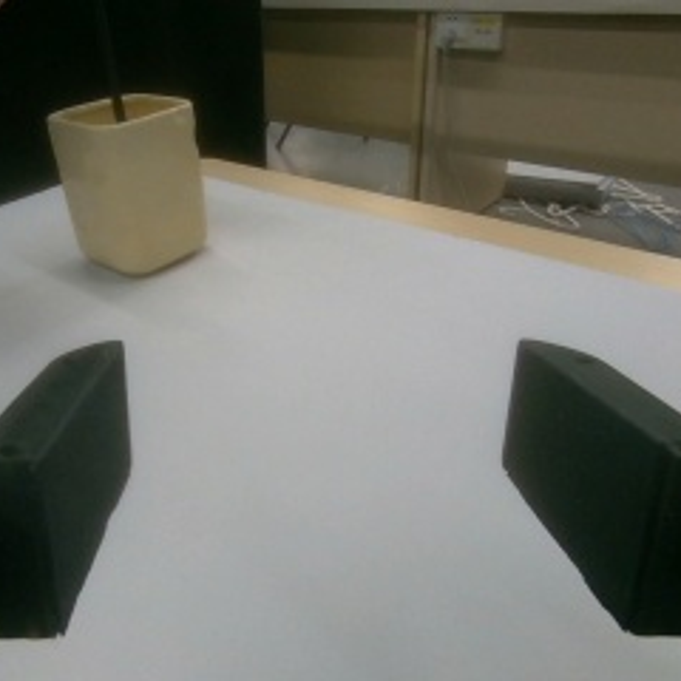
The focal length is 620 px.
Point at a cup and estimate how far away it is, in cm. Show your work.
Location: (129, 163)
Opposite edges: (121, 122), (150, 270)
Size in pixels = √((150 − 121)² + (270 − 122)²) = 151 px
True size ≈ 9.9 cm
Distance = focal length × true size / size in pixels = 620 × 9.9 / 151 = 40.6 cm
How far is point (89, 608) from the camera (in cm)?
22.0
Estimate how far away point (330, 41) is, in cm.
168.4
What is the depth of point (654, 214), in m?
1.95
